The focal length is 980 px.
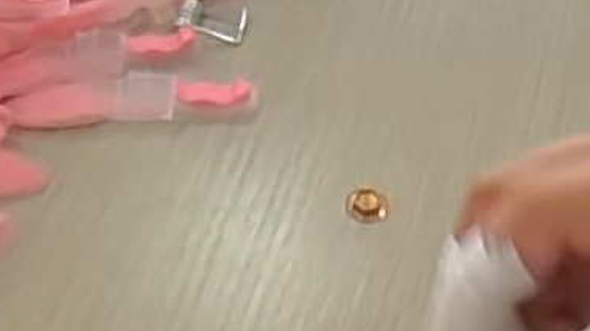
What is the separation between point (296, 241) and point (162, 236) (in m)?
0.039

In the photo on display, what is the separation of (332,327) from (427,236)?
0.039 meters

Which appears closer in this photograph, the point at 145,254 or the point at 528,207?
the point at 528,207

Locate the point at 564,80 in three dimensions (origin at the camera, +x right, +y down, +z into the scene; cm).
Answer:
(8.5, -2.7, 31.2)

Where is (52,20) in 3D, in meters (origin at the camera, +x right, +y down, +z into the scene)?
(-0.076, -0.046, 0.307)

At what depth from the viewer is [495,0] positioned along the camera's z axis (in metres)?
0.337

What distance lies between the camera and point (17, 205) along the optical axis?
283mm

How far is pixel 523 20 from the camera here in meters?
0.330

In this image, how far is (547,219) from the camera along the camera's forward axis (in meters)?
0.199

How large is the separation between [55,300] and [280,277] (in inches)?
2.48

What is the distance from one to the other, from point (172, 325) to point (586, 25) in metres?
0.168

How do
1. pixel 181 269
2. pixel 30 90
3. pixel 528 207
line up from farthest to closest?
1. pixel 30 90
2. pixel 181 269
3. pixel 528 207

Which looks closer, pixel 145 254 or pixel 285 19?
pixel 145 254

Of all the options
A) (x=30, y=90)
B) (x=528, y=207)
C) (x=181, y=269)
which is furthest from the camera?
(x=30, y=90)

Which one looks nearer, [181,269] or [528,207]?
[528,207]

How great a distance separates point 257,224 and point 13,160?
7.5 centimetres

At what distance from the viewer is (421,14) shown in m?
0.333

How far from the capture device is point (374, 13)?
0.334 meters

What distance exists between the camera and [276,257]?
27.8cm

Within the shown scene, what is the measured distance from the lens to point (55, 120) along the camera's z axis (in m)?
0.303

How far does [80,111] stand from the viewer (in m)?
0.304

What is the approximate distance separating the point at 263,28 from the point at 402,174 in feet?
0.245

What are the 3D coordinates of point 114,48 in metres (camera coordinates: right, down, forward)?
(-0.057, -0.037, 0.311)
